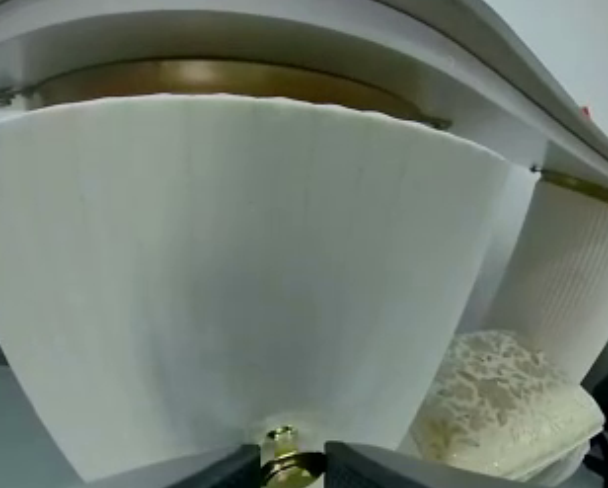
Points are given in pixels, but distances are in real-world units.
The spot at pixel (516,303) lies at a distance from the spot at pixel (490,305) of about 114 mm.
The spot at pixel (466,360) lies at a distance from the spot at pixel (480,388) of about 64 mm.
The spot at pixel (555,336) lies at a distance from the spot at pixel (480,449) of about 377 mm.
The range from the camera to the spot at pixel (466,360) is 414 mm.
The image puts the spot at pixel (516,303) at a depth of 572 mm.
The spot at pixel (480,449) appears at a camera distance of 264 mm.
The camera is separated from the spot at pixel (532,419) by 298 mm.
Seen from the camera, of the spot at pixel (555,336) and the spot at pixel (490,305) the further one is the spot at pixel (490,305).
